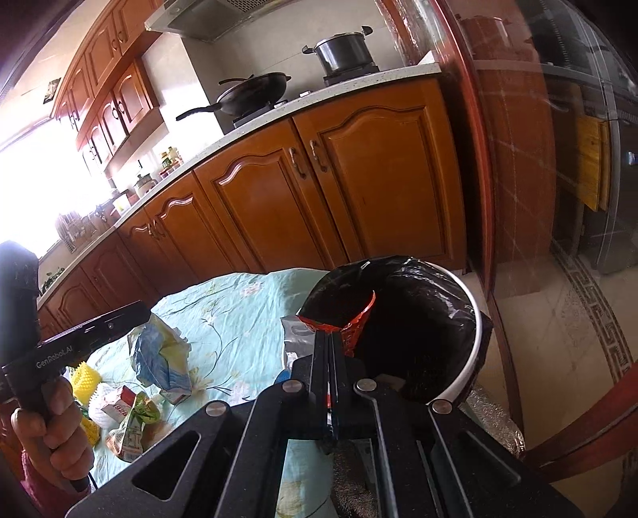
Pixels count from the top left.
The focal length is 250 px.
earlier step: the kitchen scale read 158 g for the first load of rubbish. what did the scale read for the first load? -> it read 158 g.
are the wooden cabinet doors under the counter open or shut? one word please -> shut
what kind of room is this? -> a home kitchen
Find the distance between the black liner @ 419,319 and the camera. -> ~286mm
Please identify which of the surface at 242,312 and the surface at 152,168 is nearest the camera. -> the surface at 242,312
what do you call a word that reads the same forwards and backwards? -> it's called a palindrome.
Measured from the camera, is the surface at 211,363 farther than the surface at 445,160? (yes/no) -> no
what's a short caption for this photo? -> gripper dropping a wrapper in a bin
